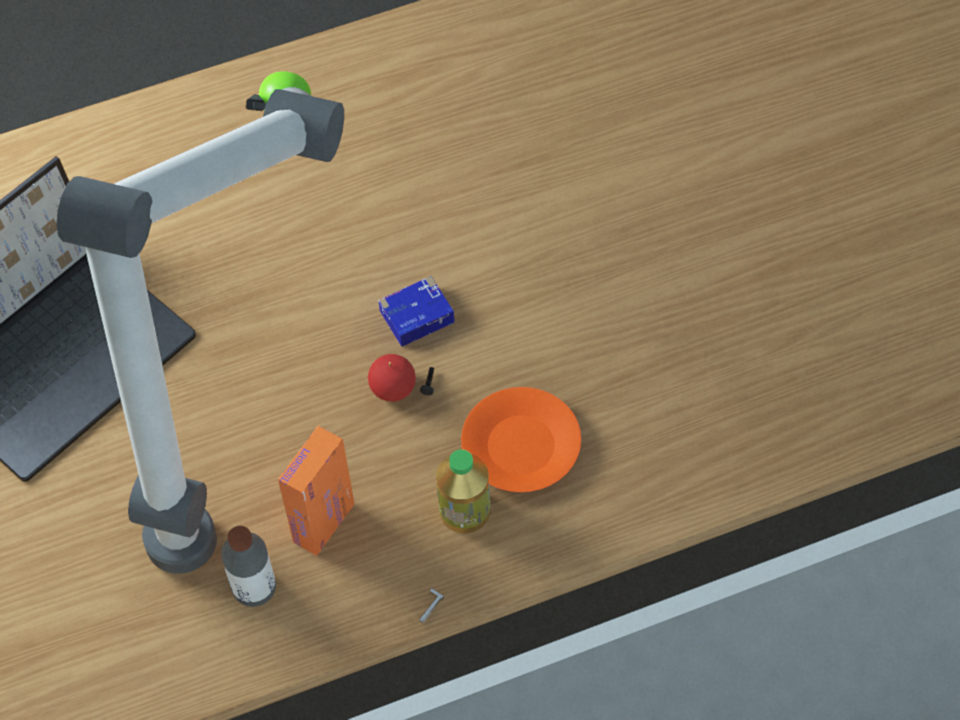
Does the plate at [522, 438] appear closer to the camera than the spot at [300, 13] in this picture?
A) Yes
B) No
A) Yes
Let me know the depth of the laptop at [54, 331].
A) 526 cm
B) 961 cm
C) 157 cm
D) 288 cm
D) 288 cm
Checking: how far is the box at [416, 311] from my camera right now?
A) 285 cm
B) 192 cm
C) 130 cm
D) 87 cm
A) 285 cm
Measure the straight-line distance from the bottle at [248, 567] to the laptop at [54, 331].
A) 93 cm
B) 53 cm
B) 53 cm
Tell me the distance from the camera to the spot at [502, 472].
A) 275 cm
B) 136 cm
A) 275 cm
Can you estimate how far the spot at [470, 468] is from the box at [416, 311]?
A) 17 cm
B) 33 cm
B) 33 cm
